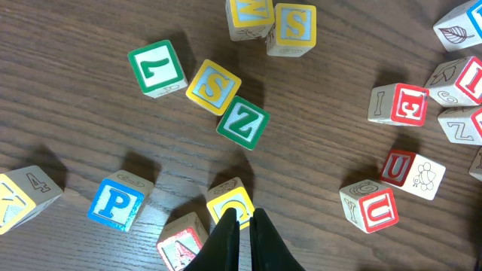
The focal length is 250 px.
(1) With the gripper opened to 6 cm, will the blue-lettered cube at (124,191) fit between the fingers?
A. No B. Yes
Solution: B.
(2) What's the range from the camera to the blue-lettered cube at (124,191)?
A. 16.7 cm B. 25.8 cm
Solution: A.
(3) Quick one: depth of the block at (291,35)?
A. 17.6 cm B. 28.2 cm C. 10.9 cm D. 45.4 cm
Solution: A.
